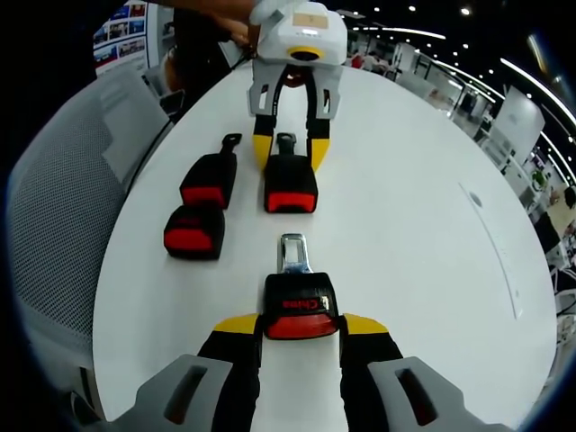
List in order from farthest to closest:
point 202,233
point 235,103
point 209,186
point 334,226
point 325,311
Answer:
1. point 235,103
2. point 334,226
3. point 209,186
4. point 202,233
5. point 325,311

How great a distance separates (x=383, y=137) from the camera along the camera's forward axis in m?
0.332

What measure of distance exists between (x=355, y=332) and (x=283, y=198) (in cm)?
13.2

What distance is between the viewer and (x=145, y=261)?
0.148m

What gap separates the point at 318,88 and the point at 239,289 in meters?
0.216

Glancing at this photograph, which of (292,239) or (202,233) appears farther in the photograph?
(292,239)

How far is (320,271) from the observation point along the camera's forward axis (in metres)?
0.163

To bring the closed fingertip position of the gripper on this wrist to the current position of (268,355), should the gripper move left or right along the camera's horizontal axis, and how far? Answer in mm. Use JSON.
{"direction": "left", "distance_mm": 23}

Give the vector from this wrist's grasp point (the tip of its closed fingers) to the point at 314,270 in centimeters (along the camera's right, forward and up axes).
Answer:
(1.5, 3.8, 2.0)

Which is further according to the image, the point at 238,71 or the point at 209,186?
the point at 238,71

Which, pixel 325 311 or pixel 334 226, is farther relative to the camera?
pixel 334 226

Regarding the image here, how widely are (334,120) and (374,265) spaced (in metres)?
0.308

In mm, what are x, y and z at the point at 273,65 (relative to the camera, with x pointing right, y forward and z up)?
(-21, 146, 163)

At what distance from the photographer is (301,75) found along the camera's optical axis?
0.178 meters

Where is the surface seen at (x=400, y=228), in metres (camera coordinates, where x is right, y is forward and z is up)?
(0.125, 0.200, -0.006)

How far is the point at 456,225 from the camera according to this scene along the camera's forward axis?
21.6 cm

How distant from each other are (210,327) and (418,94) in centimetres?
149.1

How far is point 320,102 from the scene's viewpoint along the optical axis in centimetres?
18.0

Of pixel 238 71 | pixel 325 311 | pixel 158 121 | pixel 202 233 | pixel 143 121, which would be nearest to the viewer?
pixel 325 311

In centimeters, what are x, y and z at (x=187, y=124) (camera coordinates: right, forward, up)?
(-21.4, 30.6, 19.9)

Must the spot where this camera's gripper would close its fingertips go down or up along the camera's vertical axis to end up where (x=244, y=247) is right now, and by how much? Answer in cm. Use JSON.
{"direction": "up", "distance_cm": 3.9}

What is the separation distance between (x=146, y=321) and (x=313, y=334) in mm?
147

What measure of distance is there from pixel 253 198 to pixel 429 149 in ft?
1.383

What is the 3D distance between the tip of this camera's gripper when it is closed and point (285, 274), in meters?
0.028

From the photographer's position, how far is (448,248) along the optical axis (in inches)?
7.44

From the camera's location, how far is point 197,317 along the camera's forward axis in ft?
0.425

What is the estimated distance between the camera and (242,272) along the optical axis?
157mm
